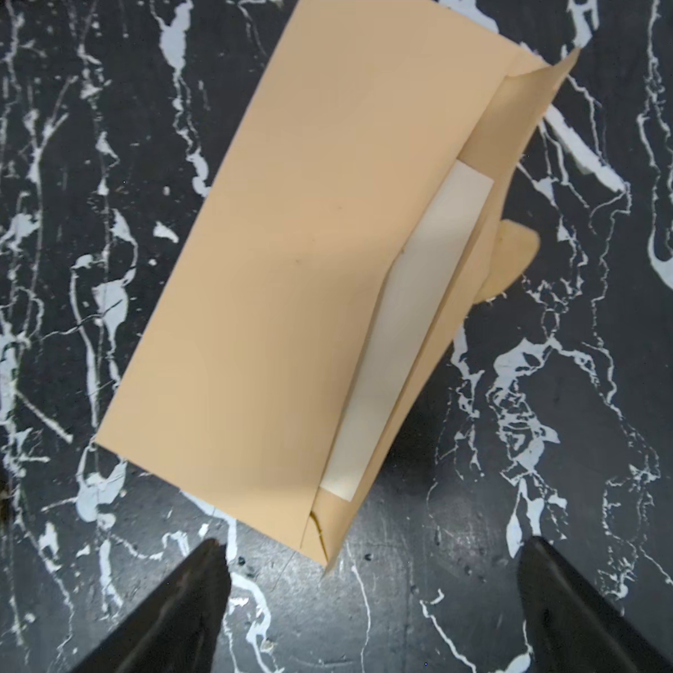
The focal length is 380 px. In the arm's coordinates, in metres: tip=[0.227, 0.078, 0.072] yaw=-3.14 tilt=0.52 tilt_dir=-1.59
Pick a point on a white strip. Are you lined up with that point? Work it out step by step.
White strip: pixel (413, 327)
Going straight down, the gripper lands at: (375, 483)
Gap right in the picture ≈ 0.015 m
Gap up in the picture ≈ 0.060 m
Picture right, in the arm's axes = (cos(yaw), sin(yaw)) = (cos(-3.14), sin(-3.14)) = (-1.000, -0.002)
Picture up, in the arm's axes = (-sin(yaw), cos(yaw)) = (0.002, -1.000)
Move = gap right × picture right + gap up × picture up = 0.015 × (-1.000, -0.002) + 0.060 × (0.002, -1.000) = (-0.015, -0.060) m
Goal = tip + move = (0.227, 0.078) + (-0.015, -0.060) = (0.212, 0.018) m
Length of the move = √((-0.015)² + (-0.060)²) = 0.062 m
Lined up (within 0.02 m)? 0.062 ≥ 0.02, so no
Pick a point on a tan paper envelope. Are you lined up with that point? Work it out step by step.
Tan paper envelope: pixel (289, 262)
Going straight down, the gripper lands at: (375, 483)
Gap right in the picture ≈ -0.037 m
Gap up in the picture ≈ 0.085 m
Picture right, in the arm's axes = (cos(yaw), sin(yaw)) = (cos(-3.14), sin(-3.14)) = (-1.000, -0.002)
Picture up, in the arm's axes = (-sin(yaw), cos(yaw)) = (0.002, -1.000)
Move = gap right × picture right + gap up × picture up = -0.037 × (-1.000, -0.002) + 0.085 × (0.002, -1.000) = (0.037, -0.085) m
Goal = tip + move = (0.227, 0.078) + (0.037, -0.085) = (0.264, -0.007) m
Length of the move = √(0.037² + (-0.085)²) = 0.093 m
Lined up (within 0.02 m)? 0.093 ≥ 0.02, so no
